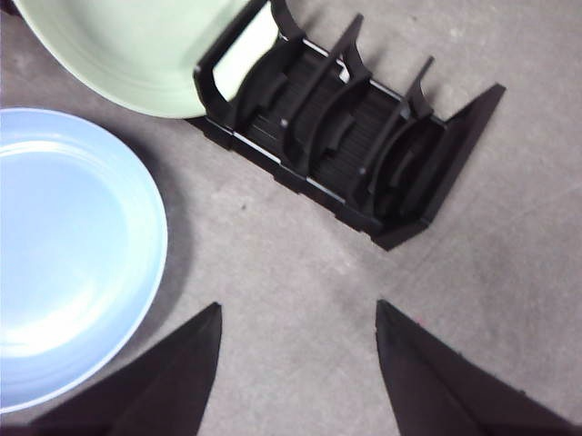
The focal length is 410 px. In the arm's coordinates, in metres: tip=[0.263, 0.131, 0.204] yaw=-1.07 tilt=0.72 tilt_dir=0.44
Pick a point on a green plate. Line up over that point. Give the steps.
Green plate: at (128, 50)
Going straight down, the gripper lands at: (282, 344)
Error right in the picture ≈ -0.112 m
Error up in the picture ≈ 0.187 m
Picture right, in the arm's axes = (cos(yaw), sin(yaw)) = (cos(-1.07), sin(-1.07)) = (0.480, -0.877)
Picture up, in the arm's axes = (-sin(yaw), cos(yaw)) = (0.877, 0.480)
Move = error right × picture right + error up × picture up = -0.112 × (0.480, -0.877) + 0.187 × (0.877, 0.480) = (0.110, 0.188) m
Goal = tip + move = (0.263, 0.131) + (0.110, 0.188) = (0.373, 0.319) m
Distance to move = √(0.110² + 0.188²) = 0.218 m
Lined up to begin with (within 0.02 m)? 0.218 ≥ 0.02, so no
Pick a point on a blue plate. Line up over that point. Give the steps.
Blue plate: at (68, 255)
Going straight down, the gripper lands at: (282, 344)
Error right in the picture ≈ -0.151 m
Error up in the picture ≈ 0.057 m
Picture right, in the arm's axes = (cos(yaw), sin(yaw)) = (cos(-1.07), sin(-1.07)) = (0.480, -0.877)
Picture up, in the arm's axes = (-sin(yaw), cos(yaw)) = (0.877, 0.480)
Move = error right × picture right + error up × picture up = -0.151 × (0.480, -0.877) + 0.057 × (0.877, 0.480) = (-0.022, 0.160) m
Goal = tip + move = (0.263, 0.131) + (-0.022, 0.160) = (0.241, 0.291) m
Distance to move = √((-0.022)² + 0.160²) = 0.162 m
Lined up to begin with (within 0.02 m)? 0.162 ≥ 0.02, so no
